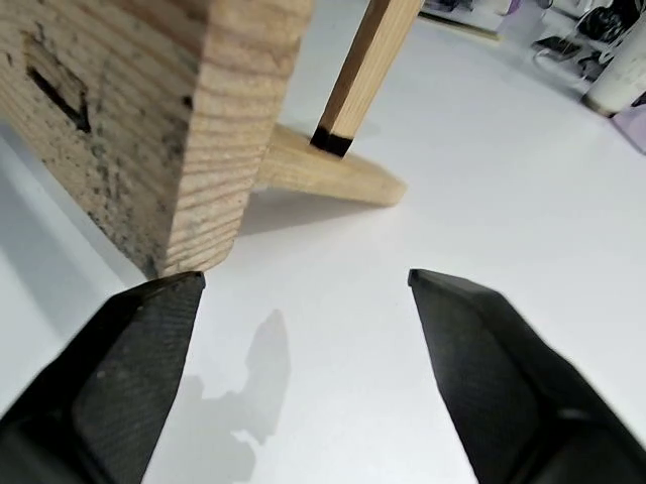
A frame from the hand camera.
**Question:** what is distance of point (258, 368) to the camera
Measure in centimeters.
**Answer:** Close to 17.8 centimeters.

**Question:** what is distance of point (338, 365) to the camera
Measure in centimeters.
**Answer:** Close to 18.8 centimeters.

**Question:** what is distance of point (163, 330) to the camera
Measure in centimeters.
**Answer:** Close to 7.6 centimeters.

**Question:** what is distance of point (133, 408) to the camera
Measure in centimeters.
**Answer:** Close to 6.4 centimeters.

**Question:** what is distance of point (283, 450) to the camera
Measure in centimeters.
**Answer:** Close to 15.7 centimeters.

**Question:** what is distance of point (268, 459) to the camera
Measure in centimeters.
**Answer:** Close to 15.3 centimeters.

